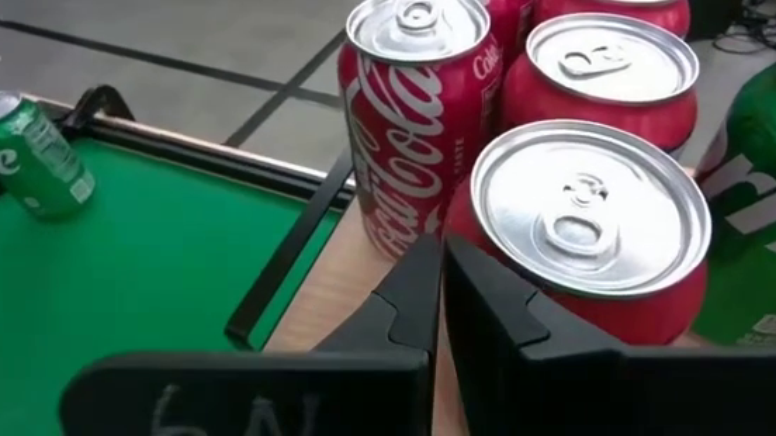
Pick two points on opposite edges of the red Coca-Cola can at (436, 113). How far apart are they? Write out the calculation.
Physical span ≈ 5.4 cm
Edges: (349, 128), (491, 105)
Span in the image = sqrt((491 - 349)^2 + (128 - 105)^2) = 144 px
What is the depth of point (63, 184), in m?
0.438
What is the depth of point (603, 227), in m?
0.099
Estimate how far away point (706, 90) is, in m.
1.896
